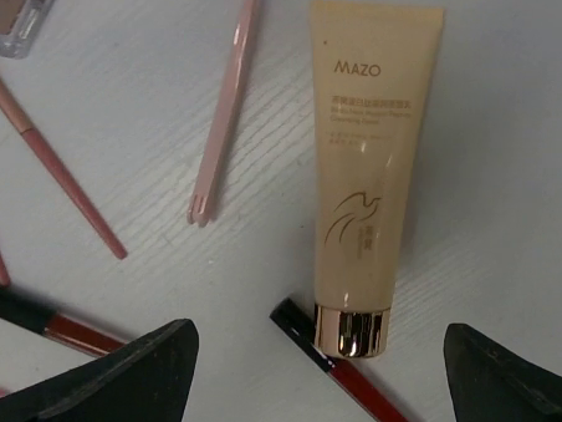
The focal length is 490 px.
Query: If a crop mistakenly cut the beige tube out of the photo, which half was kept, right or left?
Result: Left
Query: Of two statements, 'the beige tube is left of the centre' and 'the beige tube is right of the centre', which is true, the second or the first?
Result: The second
